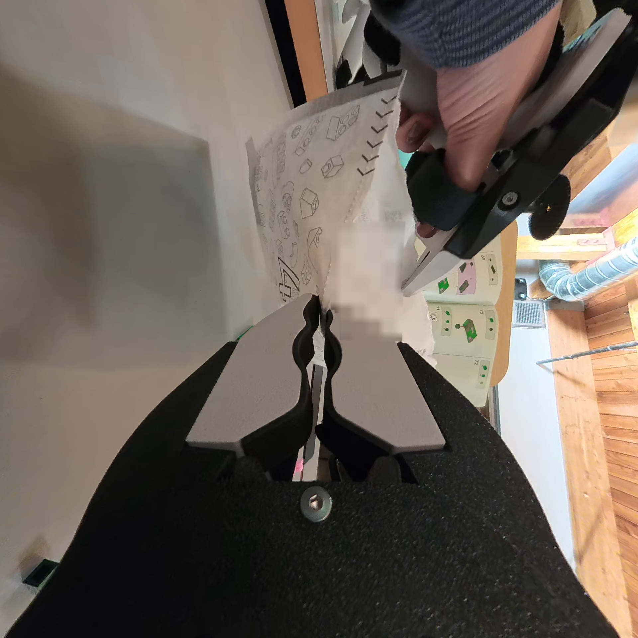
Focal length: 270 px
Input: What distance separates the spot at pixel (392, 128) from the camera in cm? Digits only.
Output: 9.8
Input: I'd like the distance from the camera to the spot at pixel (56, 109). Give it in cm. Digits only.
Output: 10.8
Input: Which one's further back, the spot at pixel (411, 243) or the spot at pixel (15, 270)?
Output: spot at pixel (411, 243)
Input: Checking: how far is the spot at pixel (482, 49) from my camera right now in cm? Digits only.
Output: 9.4
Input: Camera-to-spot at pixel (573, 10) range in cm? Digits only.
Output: 11.0
